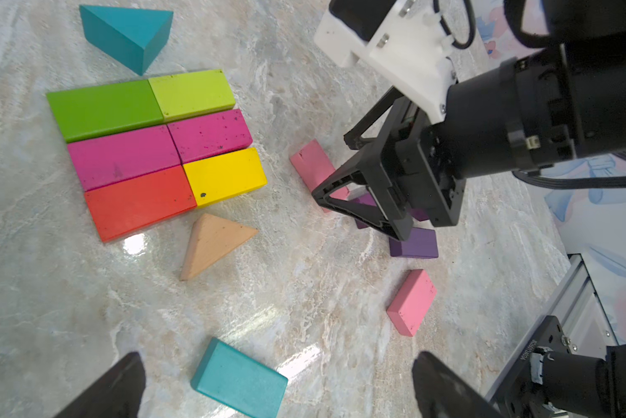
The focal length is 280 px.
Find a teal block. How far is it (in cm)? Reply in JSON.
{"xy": [238, 380], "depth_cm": 18.6}
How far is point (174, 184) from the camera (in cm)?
19.2
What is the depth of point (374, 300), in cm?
27.4
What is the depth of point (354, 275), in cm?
26.9
